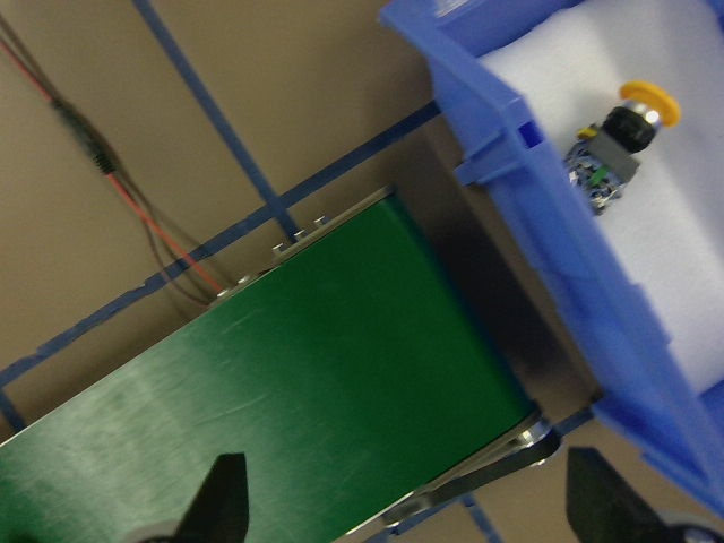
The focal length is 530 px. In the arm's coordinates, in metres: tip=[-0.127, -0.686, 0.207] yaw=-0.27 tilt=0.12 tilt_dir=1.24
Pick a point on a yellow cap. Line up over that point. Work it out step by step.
Yellow cap: pixel (647, 93)
Where the gripper would land: (384, 375)
Gap right in the image ≈ 0.153 m
Gap up in the image ≈ 0.156 m
Image right, in the arm's axes = (cos(yaw), sin(yaw)) = (cos(-0.27), sin(-0.27)) = (0.964, -0.267)
Image up, in the arm's axes = (-sin(yaw), cos(yaw)) = (0.267, 0.964)
Move = gap right × image right + gap up × image up = 0.153 × (0.964, -0.267) + 0.156 × (0.267, 0.964) = (0.189, 0.110) m
New position = tip + move = (-0.127, -0.686) + (0.189, 0.110) = (0.062, -0.576) m
Length of the move = √(0.189² + 0.110²) = 0.219 m
Lined up before moving (within 0.02 m)? 0.219 ≥ 0.02, so no
